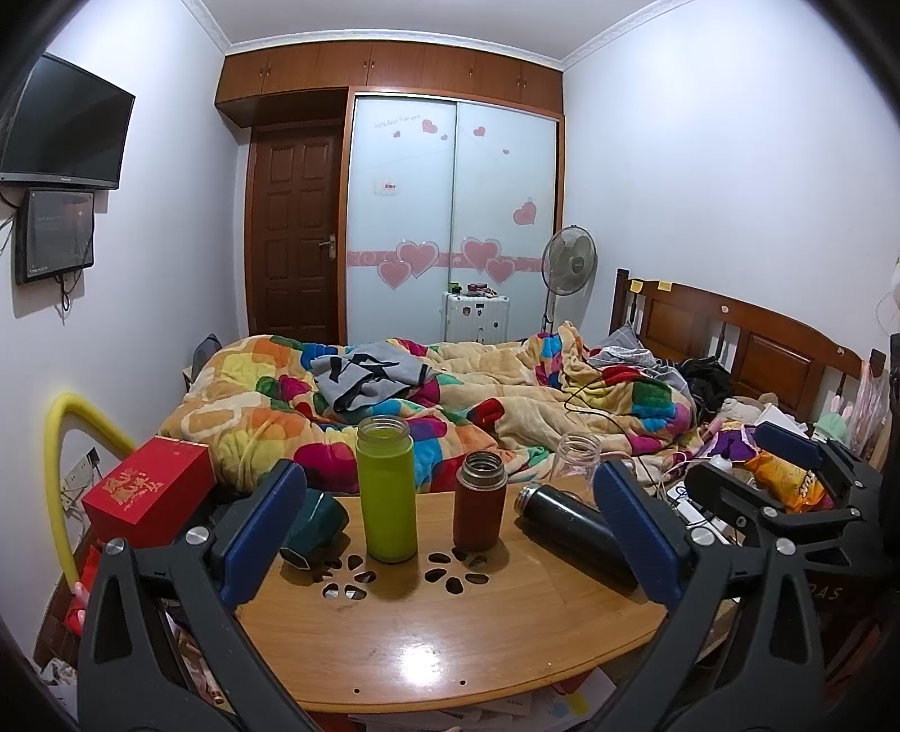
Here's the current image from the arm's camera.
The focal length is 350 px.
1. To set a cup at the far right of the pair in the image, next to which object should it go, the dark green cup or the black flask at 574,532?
the black flask
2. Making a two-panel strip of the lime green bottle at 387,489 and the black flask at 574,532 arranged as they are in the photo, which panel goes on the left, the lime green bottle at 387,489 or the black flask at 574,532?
the lime green bottle
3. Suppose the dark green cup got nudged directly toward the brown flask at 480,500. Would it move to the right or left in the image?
right
